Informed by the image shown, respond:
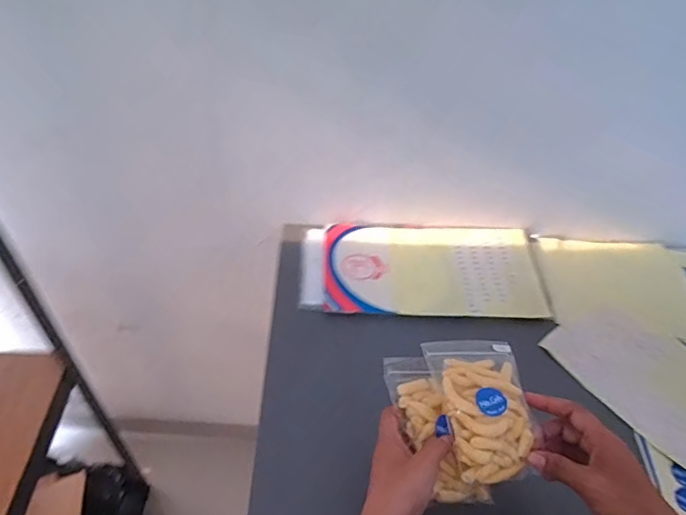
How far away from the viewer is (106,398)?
3.921 feet

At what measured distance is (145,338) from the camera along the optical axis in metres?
1.08

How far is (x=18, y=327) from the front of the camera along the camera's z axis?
39.32 inches

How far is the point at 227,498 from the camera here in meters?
1.33

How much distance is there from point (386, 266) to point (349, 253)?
2.31 inches

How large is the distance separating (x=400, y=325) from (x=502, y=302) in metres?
0.15

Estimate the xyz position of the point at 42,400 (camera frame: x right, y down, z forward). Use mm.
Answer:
(-474, 226, 782)

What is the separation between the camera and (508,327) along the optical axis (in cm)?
69.6

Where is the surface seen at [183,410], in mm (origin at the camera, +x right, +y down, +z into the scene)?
(-412, 393, 1293)

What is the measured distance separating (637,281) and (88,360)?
3.444 ft

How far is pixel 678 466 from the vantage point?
0.58m

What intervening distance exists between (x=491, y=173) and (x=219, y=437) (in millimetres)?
1066

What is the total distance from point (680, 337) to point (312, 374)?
497 mm

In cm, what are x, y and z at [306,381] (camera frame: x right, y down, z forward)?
(-4.7, 15.7, 64.4)

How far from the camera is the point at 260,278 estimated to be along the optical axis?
37.95 inches

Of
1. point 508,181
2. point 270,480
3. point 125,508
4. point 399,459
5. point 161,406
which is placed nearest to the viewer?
point 399,459

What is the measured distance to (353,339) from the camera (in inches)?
26.55

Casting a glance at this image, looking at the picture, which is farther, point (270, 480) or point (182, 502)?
point (182, 502)

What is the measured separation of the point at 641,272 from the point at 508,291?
0.23m

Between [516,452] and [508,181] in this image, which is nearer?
[516,452]

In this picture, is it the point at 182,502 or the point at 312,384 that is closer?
the point at 312,384

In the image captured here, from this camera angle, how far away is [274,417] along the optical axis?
614 millimetres

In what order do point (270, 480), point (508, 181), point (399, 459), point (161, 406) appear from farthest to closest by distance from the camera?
point (161, 406), point (508, 181), point (270, 480), point (399, 459)
